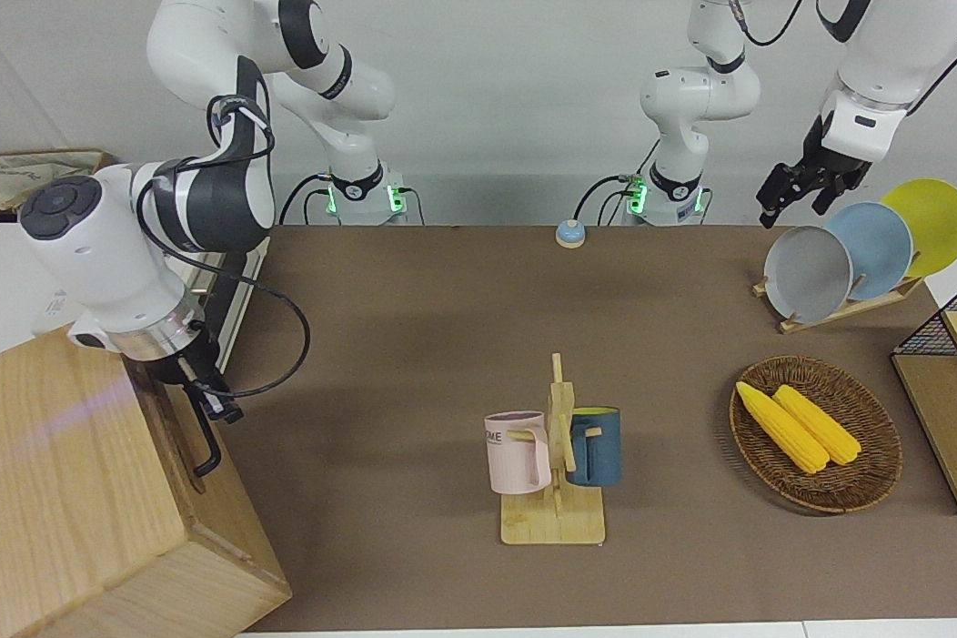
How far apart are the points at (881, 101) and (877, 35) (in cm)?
6.7
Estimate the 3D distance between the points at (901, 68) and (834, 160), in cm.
12.3
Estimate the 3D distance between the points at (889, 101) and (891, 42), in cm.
6.5
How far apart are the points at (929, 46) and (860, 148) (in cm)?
10.5
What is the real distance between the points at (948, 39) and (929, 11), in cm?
4.0
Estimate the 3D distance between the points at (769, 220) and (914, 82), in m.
0.229
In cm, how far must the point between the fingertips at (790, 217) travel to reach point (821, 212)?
4.5
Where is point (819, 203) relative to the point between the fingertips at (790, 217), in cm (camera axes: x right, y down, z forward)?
4.1, -2.0, 0.0
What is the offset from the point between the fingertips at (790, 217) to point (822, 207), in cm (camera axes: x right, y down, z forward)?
4.3, -1.3, -0.6
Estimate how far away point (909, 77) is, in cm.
57.6
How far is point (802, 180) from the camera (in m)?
0.714
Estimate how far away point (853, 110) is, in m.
0.610
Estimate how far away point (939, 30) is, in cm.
53.2
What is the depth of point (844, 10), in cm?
59.6
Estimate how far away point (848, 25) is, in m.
0.600
